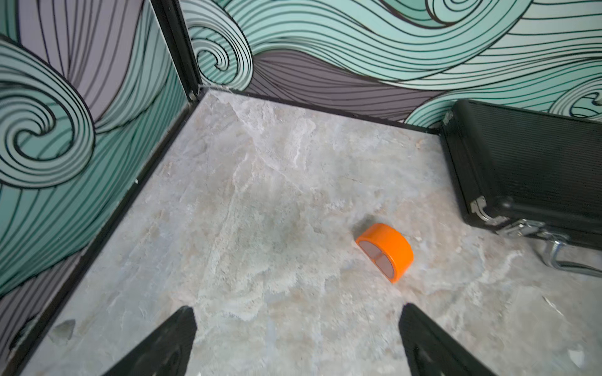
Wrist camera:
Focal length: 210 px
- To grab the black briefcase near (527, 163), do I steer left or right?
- Right
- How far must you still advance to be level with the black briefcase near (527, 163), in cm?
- Around 21.5 centimeters
